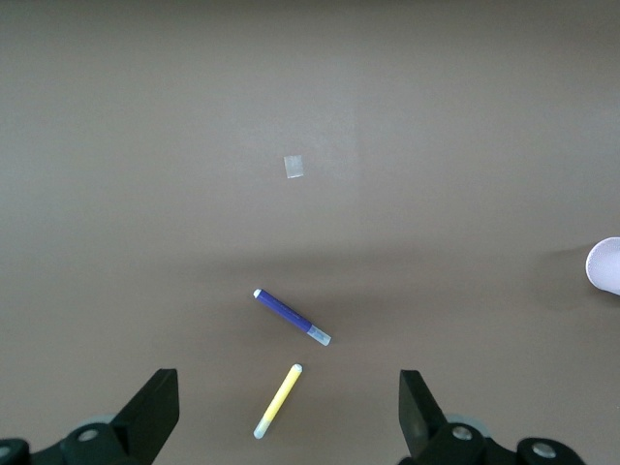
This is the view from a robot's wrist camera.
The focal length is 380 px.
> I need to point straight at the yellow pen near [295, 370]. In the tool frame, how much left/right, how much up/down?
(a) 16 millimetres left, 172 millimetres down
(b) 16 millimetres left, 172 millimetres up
(a) 16 millimetres left, 172 millimetres down
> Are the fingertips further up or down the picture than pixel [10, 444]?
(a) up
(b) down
(a) up
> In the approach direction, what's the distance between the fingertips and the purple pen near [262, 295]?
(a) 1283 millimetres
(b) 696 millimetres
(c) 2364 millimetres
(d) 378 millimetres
(d) 378 millimetres
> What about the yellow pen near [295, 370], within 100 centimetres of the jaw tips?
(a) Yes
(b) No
(a) Yes
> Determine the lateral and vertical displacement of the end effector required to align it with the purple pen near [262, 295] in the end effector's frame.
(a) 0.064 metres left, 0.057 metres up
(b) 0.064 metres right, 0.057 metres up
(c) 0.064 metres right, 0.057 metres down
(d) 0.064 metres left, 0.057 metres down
(d) 0.064 metres left, 0.057 metres down
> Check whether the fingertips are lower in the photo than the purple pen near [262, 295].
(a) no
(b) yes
(b) yes
